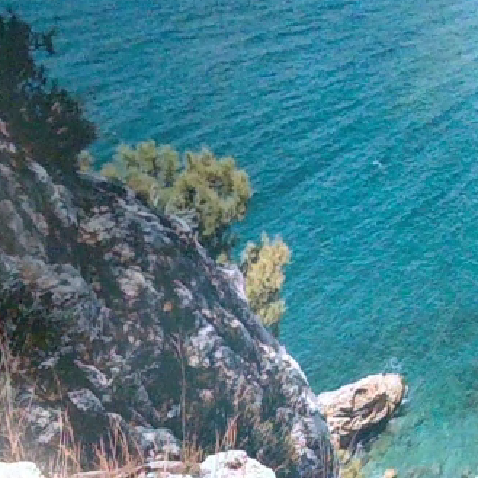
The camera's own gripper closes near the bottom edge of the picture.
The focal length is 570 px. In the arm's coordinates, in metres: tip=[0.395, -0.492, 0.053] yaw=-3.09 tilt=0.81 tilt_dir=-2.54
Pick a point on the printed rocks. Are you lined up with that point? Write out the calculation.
Printed rocks: at (103, 316)
Where the gripper would land if lowered vertically: (113, 413)
Gap right in the image ≈ -0.002 m
Gap up in the image ≈ 0.021 m
Image right, in the arm's axes = (cos(yaw), sin(yaw)) = (cos(-3.09), sin(-3.09)) = (-0.999, -0.052)
Image up, in the arm's axes = (-sin(yaw), cos(yaw)) = (0.052, -0.999)
Move = gap right × image right + gap up × image up = -0.002 × (-0.999, -0.052) + 0.021 × (0.052, -0.999) = (0.003, -0.021) m
Goal = tip + move = (0.395, -0.492) + (0.003, -0.021) = (0.398, -0.513) m
Distance to move = √(0.003² + (-0.021)²) = 0.021 m
Lined up (within 0.02 m)? 0.021 ≥ 0.02, so no
